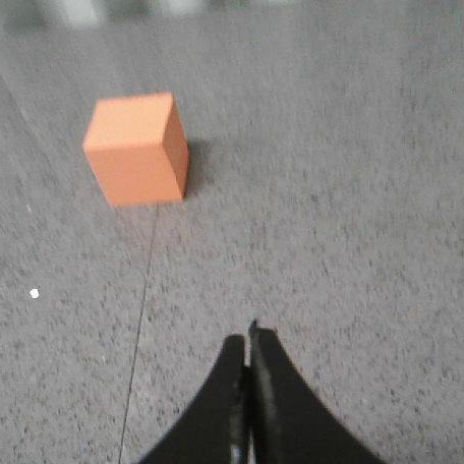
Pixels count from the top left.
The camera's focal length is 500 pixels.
The fingertips would draw level with the orange cube after a forward move of 25.9 centimeters.
In the wrist camera view, aligning the jaws with the orange cube takes a move of 8.0 centimeters to the left and 0.1 centimeters up.
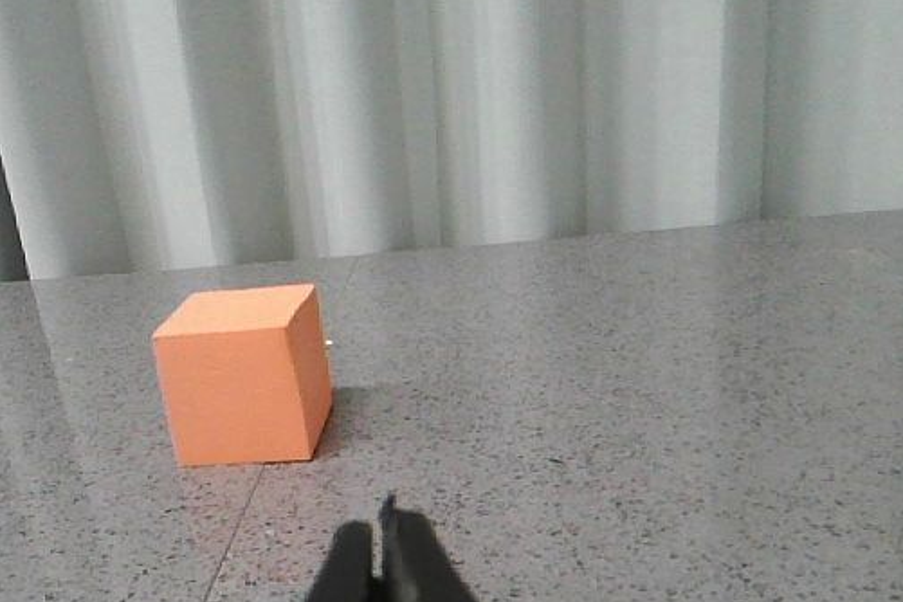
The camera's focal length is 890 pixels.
The fingertips would draw level with the orange cube at column 242, row 377 after a forward move of 24.6 centimeters.
